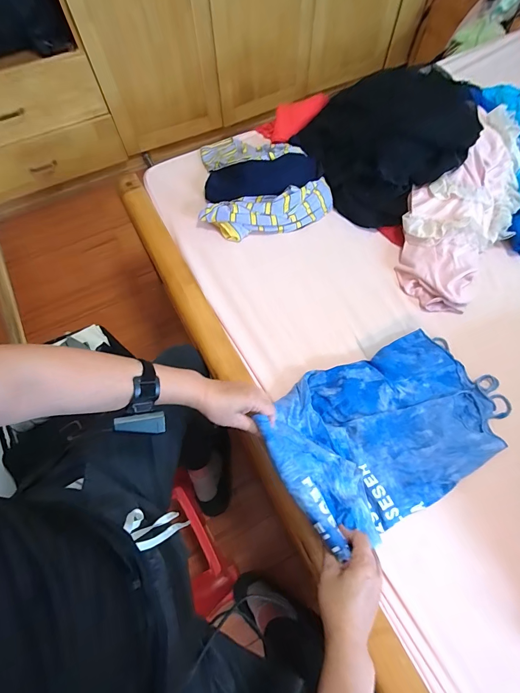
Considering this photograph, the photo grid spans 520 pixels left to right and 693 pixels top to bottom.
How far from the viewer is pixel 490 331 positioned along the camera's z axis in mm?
730

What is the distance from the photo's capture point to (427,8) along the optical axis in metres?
1.63

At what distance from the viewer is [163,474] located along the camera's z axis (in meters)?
0.65

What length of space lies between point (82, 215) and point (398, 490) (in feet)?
5.55

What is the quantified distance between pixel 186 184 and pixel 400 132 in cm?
58.5

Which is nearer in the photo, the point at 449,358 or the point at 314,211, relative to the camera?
the point at 449,358

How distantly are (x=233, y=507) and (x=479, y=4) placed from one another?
226.7 centimetres

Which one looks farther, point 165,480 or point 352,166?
point 352,166

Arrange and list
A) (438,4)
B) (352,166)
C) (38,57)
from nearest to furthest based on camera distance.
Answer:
1. (352,166)
2. (38,57)
3. (438,4)

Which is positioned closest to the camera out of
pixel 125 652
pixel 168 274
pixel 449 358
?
pixel 125 652

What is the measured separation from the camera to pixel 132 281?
1328mm

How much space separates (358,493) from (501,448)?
28.7cm

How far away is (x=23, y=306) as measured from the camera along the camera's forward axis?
4.481ft

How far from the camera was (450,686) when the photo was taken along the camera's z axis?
49.9cm

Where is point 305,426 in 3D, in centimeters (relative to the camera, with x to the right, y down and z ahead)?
(8.6, 15.0, 62.6)

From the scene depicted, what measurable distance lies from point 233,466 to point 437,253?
865 mm

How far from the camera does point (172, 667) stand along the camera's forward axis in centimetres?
39.3

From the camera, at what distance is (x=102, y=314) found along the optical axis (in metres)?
1.30

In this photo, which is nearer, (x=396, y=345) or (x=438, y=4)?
(x=396, y=345)

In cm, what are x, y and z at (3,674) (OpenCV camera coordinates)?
(-15.5, 19.9, 20.1)

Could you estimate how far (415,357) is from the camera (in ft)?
2.28

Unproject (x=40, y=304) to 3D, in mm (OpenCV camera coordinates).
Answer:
(-898, -171, 1359)

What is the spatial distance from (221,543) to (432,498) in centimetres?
66.3
